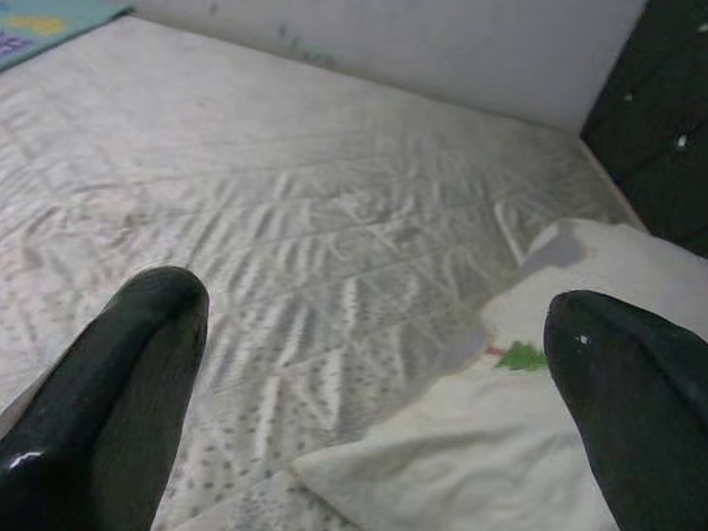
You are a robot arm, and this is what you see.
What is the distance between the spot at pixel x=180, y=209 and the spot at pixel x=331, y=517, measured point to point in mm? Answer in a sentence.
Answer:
The actual distance between the spot at pixel x=180, y=209 and the spot at pixel x=331, y=517 is close to 447 mm.
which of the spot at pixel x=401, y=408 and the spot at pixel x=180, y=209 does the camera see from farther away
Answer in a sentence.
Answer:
Between the spot at pixel x=401, y=408 and the spot at pixel x=180, y=209, the greater distance from the camera belongs to the spot at pixel x=180, y=209.
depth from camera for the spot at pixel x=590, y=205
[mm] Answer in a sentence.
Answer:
The camera depth at the spot at pixel x=590, y=205 is 1044 mm.
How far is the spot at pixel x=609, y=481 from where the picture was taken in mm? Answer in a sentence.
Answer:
The camera sees the spot at pixel x=609, y=481 at a depth of 82 mm.
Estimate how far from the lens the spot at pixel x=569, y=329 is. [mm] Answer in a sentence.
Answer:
The camera is separated from the spot at pixel x=569, y=329 by 95 mm.
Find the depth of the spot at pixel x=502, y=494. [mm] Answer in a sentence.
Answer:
The spot at pixel x=502, y=494 is at a depth of 358 mm.
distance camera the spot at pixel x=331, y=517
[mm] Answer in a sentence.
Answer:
By my estimate, the spot at pixel x=331, y=517 is 421 mm from the camera.
